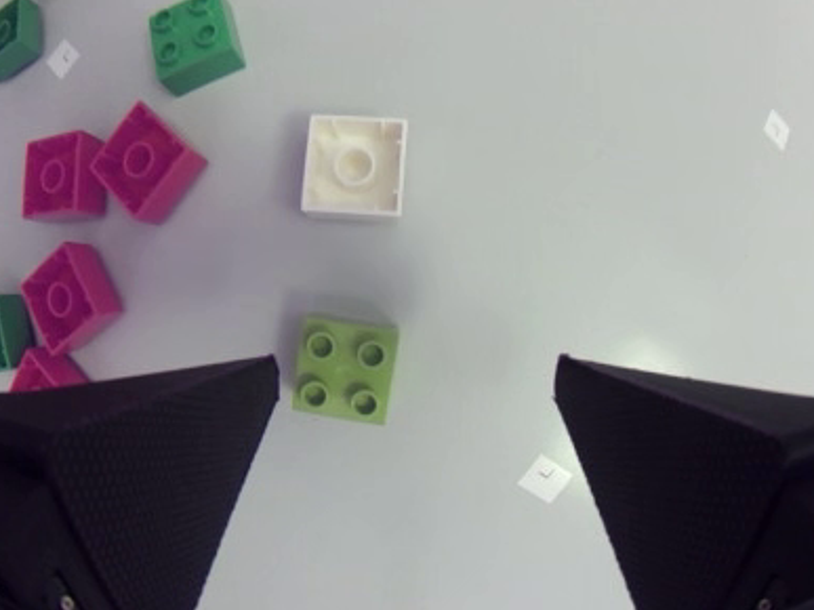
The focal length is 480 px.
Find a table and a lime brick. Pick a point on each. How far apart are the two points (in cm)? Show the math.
Table: at (674, 165), depth: about 17.9 cm
Lime brick: at (346, 369), depth: about 14.8 cm
Gap in the image plane: about 14.9 cm
Depth gap = 17.9 - 14.8 = 3.1 cm
Total distance = sqrt(gap in the image plane^2 + depth gap^2) = sqrt(14.9^2 + 3.1^2) = 15.2 cm
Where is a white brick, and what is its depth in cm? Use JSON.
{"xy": [354, 165], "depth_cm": 15.1}
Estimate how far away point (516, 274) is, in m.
0.172
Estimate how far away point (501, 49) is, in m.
0.177
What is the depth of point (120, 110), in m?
0.168
